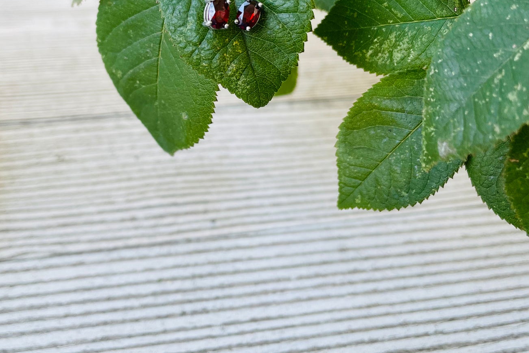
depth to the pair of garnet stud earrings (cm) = 21.7
